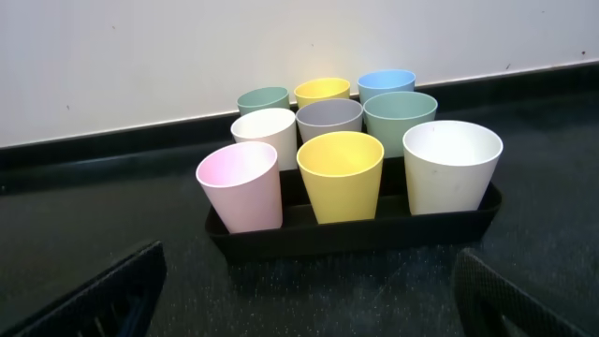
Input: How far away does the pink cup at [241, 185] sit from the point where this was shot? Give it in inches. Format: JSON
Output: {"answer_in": 10.1}
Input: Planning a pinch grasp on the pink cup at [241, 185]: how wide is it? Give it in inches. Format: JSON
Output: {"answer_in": 2.8}
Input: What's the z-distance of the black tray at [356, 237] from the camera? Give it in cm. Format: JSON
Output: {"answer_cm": 27.4}
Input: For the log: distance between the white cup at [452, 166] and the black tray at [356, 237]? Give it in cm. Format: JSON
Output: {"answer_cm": 10.0}
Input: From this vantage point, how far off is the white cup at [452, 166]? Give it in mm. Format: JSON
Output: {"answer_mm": 237}
